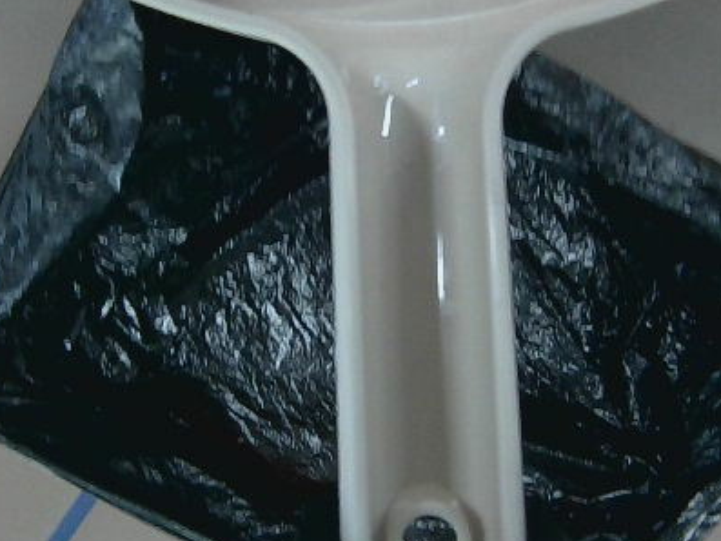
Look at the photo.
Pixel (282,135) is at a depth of 36.6 centimeters.
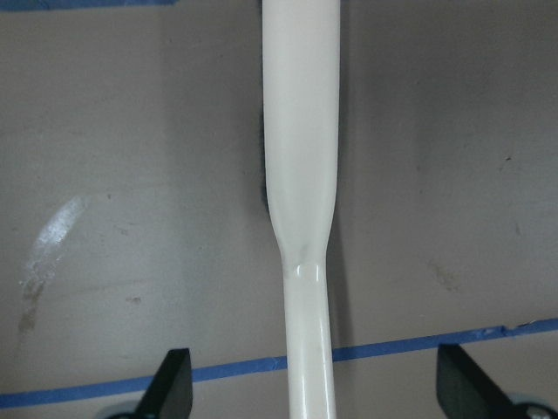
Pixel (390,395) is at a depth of 30.3 centimeters.
